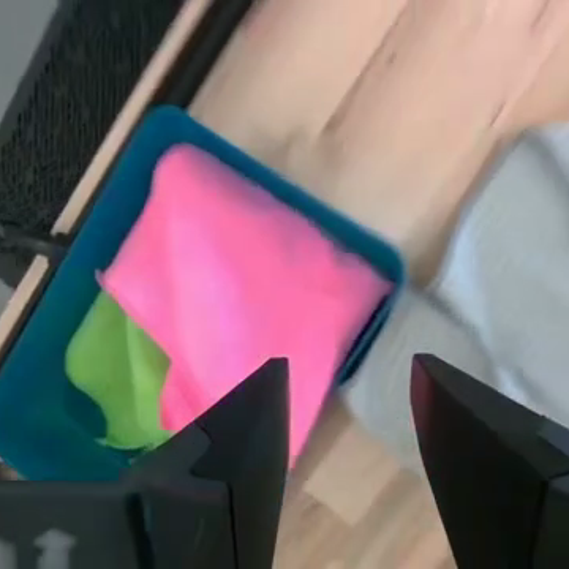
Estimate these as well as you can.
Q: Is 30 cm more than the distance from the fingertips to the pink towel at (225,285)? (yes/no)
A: yes
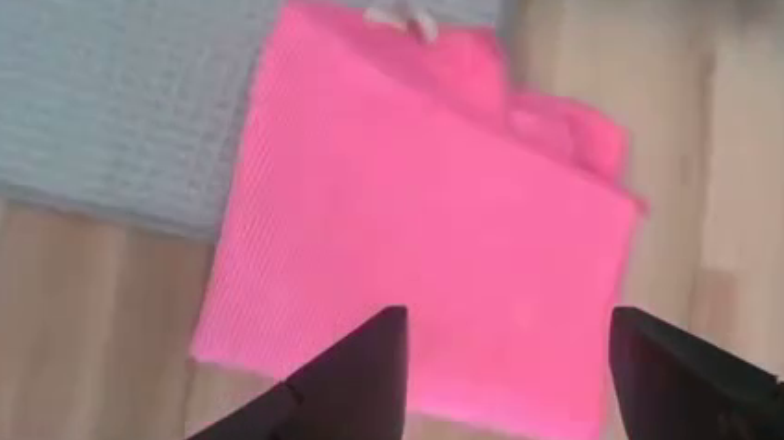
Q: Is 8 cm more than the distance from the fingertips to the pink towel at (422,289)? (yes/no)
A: no
